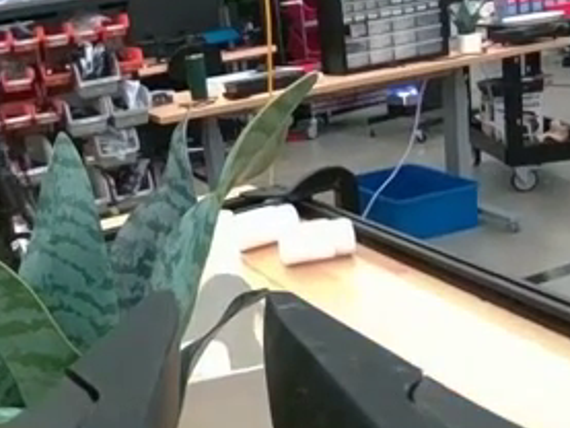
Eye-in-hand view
1. The surface at (60,68) vs the surface at (443,354): how much deeper into the scene is the first?
About 5.7 ft
2. Depth to the surface at (42,105), please.
About 7.4 ft
3. dist the surface at (303,194) to the surface at (443,354)?
About 1.2 ft
4. Could you estimate how far the surface at (250,99) is from the camera?
About 8.1 ft
5. The surface at (377,136) or the surface at (509,68): which one is farther away from the camera?
The surface at (377,136)
